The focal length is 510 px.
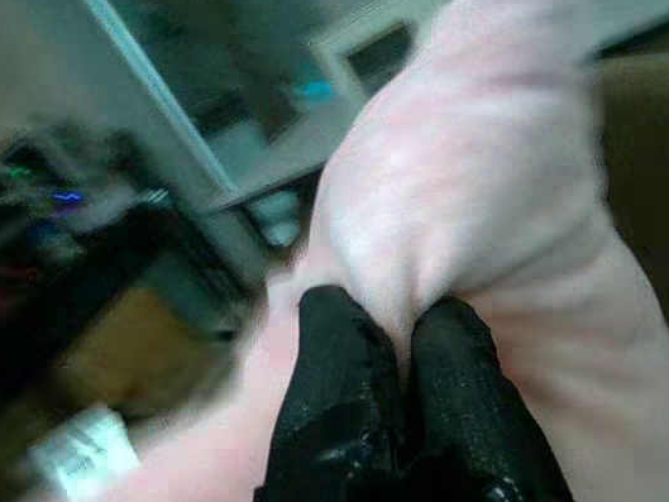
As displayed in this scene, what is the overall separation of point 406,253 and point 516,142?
34mm

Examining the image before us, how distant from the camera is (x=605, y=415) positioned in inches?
4.25

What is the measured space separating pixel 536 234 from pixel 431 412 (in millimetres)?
50

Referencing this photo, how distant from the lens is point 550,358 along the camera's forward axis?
0.362 ft

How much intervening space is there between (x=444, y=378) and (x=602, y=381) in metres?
0.061

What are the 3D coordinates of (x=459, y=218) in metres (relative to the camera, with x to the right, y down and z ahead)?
(0.023, -0.006, 0.095)

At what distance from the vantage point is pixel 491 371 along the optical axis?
68 mm

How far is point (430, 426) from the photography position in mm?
63

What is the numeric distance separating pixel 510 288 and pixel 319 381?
0.052 metres

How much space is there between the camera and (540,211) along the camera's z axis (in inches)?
3.95

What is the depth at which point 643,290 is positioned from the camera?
0.129 meters

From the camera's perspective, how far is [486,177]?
0.100 metres

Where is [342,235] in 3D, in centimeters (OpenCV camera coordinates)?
(0.1, -0.3, 9.6)

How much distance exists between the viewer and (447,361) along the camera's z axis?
0.232 ft

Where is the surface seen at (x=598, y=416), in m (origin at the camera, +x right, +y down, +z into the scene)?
(0.058, 0.036, 0.108)

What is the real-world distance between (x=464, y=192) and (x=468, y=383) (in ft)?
0.142

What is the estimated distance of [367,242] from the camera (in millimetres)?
90
